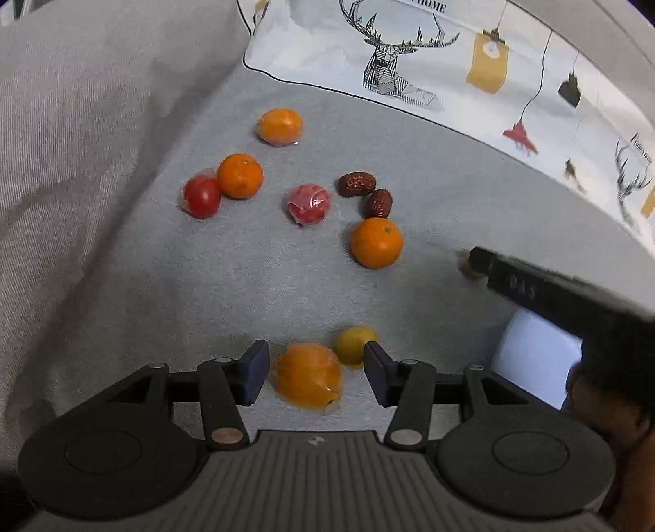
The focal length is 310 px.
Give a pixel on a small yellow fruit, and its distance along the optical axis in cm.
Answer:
(352,345), 18.4 cm

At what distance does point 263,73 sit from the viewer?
1.080 ft

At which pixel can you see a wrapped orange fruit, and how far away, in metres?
[307,381], 0.137 metres

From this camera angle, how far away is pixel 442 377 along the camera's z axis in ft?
0.302

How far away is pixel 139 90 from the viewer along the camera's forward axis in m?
0.147

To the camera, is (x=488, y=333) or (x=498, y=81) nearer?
(x=488, y=333)

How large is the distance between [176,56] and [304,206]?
16.2 cm

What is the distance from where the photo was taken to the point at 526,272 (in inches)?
5.26

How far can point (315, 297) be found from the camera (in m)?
0.218

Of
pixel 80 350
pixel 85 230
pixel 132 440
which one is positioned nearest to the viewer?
pixel 132 440

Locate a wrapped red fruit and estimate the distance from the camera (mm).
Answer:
(309, 204), 225 mm

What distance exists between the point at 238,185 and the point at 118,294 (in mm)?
125

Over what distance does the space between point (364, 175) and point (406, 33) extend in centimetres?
31.7

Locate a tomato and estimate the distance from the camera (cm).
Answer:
(201, 197), 21.7 cm

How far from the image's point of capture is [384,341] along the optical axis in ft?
0.698

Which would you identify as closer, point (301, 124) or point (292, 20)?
point (301, 124)

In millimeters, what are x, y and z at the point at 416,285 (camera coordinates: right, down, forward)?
(80, 9, 240)

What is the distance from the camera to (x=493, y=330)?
232mm

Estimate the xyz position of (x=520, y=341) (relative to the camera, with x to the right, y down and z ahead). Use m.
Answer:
(0.178, 0.060, 0.221)

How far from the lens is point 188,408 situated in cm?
16.4

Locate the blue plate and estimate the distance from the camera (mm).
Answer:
(531, 368), 217 mm

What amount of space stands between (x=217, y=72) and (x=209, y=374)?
29.1cm
